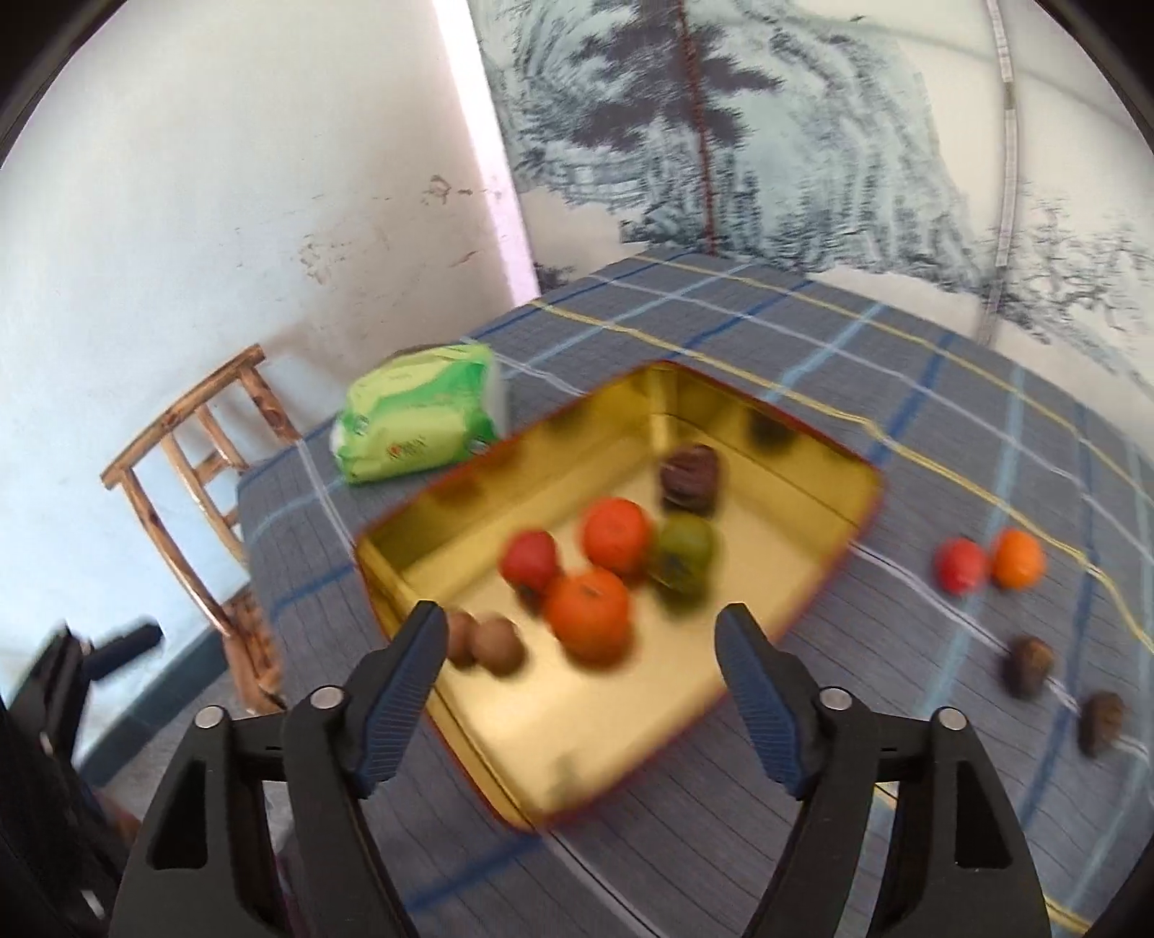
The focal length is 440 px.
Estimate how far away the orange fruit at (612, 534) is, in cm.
22.6
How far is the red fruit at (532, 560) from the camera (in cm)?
22.7
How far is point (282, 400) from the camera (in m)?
0.808
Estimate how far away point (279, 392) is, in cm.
79.4
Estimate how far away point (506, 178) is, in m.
0.850
